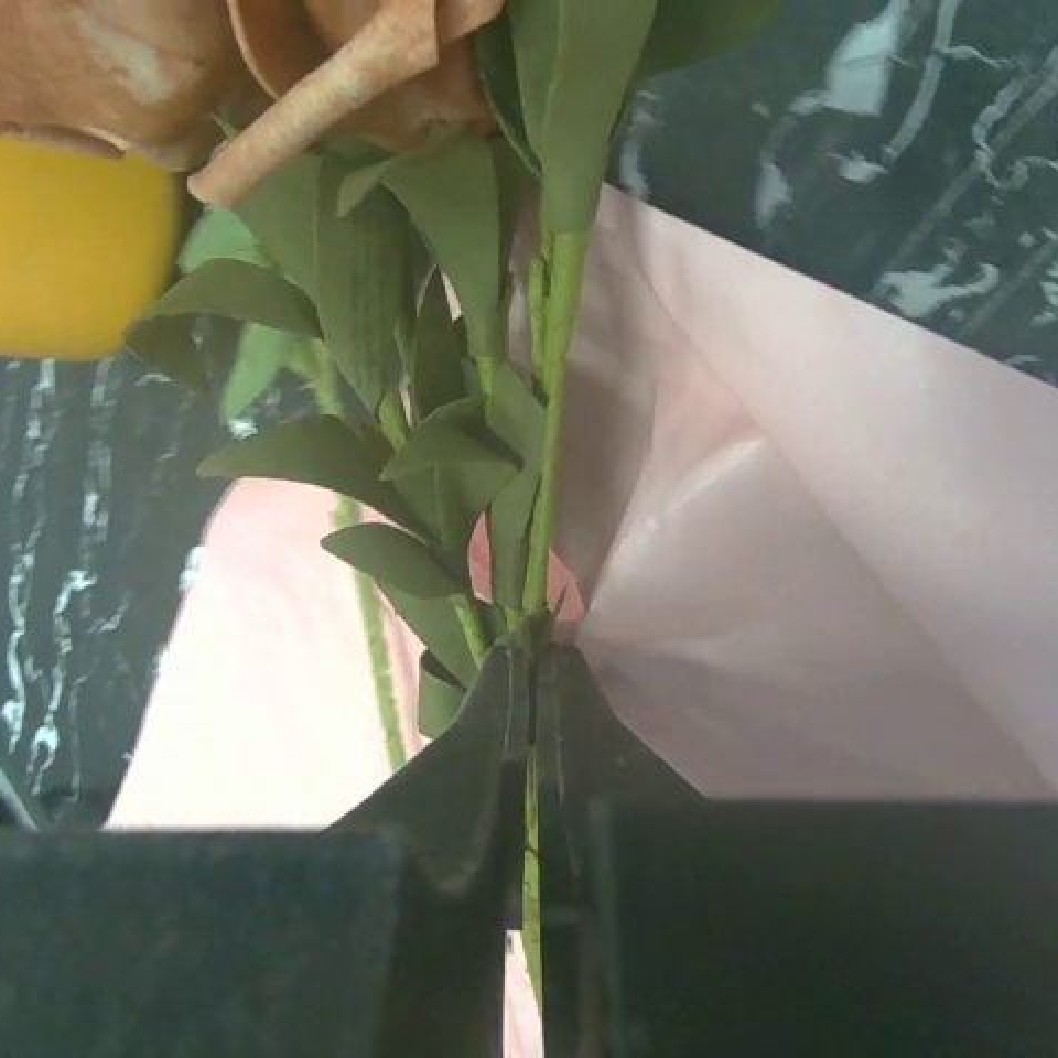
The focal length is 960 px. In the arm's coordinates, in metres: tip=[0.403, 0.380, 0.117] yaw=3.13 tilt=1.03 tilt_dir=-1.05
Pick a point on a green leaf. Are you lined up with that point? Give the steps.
Green leaf: at (375, 549)
Going straight down, the gripper lands at: (772, 612)
Offset right in the image ~ -0.016 m
Offset up in the image ~ 0.018 m
Image right, in the arm's axes = (cos(yaw), sin(yaw)) = (cos(3.13), sin(3.13)) = (-1.000, 0.012)
Image up, in the arm's axes = (-sin(yaw), cos(yaw)) = (-0.012, -1.000)
Move = offset right * image right + offset up * image up = -0.016 * (-1.000, 0.012) + 0.018 * (-0.012, -1.000) = (0.016, -0.018) m
New position = tip + move = (0.403, 0.380) + (0.016, -0.018) = (0.419, 0.362) m
Distance to move = sqrt(0.016**2 + (-0.018)**2) = 0.024 m
Lined up (within 0.02 m)? 0.024 >= 0.02, so no
